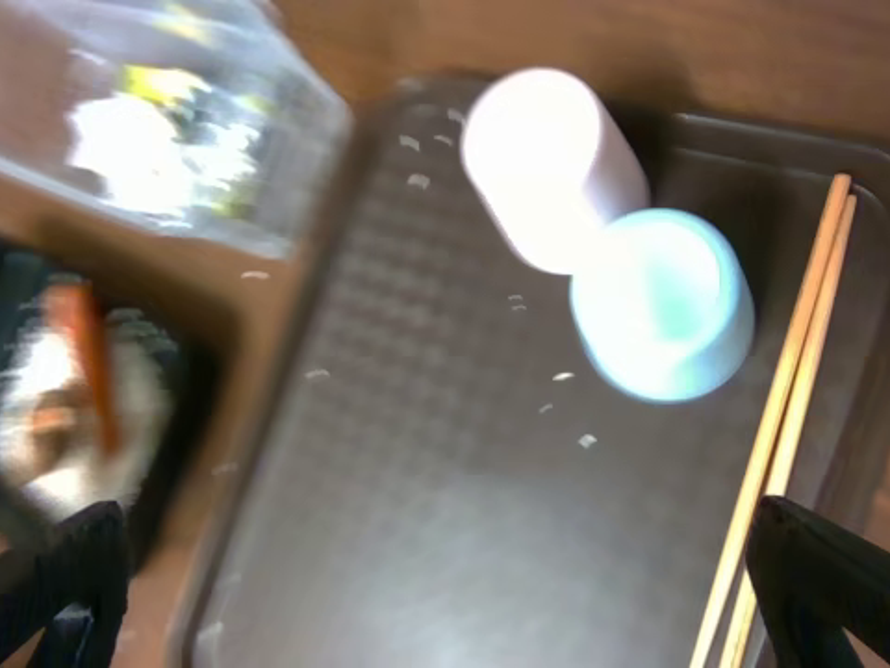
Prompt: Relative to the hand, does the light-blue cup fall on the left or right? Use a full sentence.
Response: Relative to the gripper, the light-blue cup is on the right.

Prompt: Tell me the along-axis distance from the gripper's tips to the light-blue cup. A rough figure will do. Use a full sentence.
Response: Along the tool axis, the light-blue cup sits beyond the tool tip by 5 inches.

